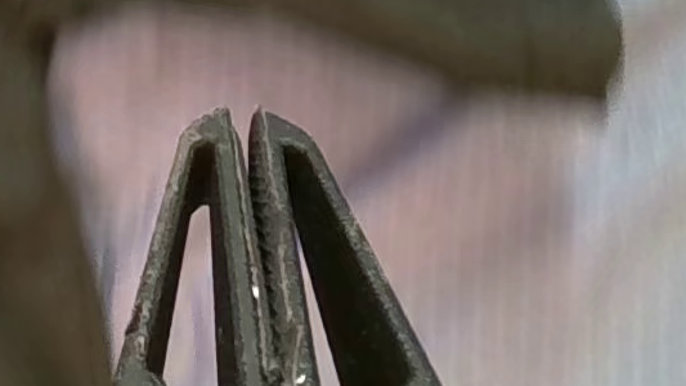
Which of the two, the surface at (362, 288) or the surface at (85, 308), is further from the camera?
It's the surface at (85, 308).

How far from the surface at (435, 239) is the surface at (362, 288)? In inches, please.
They're about 6.2 in apart.

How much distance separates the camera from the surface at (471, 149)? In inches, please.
The depth is 9.8 in.

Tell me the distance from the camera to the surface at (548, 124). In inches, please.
9.7 in or so.

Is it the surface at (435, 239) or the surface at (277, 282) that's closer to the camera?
The surface at (277, 282) is in front.

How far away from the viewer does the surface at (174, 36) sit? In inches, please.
I'd say 9.7 in.

